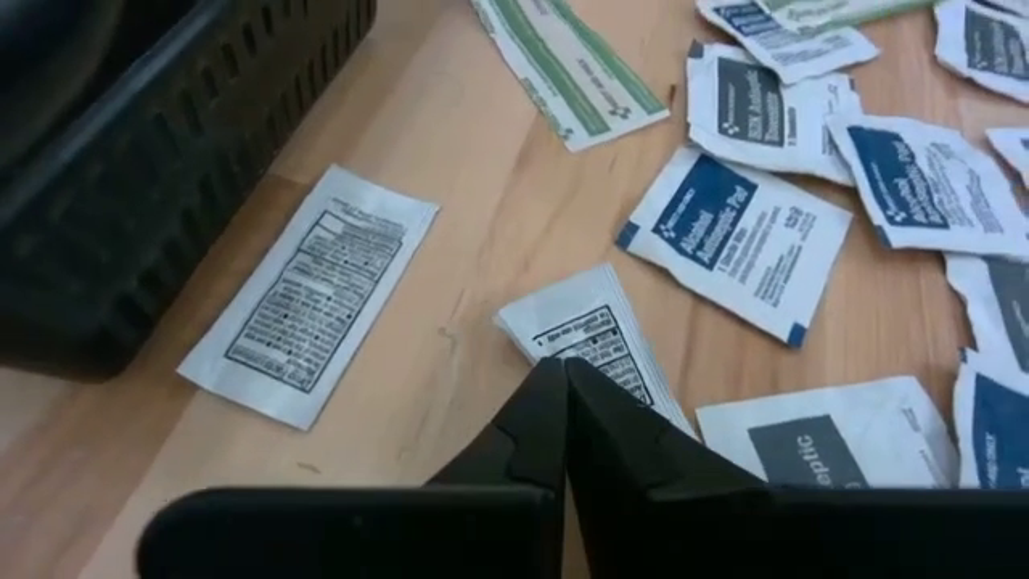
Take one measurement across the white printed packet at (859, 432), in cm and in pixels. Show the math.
Actual size ≈ 5.5 cm
Edges: (703, 435), (946, 431)
Size in pixels = √((946 − 703)² + (435 − 431)²) = 243 px
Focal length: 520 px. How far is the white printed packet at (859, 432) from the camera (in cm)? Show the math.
Depth = focal length × actual size / size in pixels = 520 × 5.5 / 243 = 11.8 cm
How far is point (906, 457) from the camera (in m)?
0.111
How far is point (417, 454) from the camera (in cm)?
10.6
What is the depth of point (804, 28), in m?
0.183
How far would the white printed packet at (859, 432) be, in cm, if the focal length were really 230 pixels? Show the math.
Depth = focal length × actual size / size in pixels = 230 × 5.5 / 243 = 5.2 cm
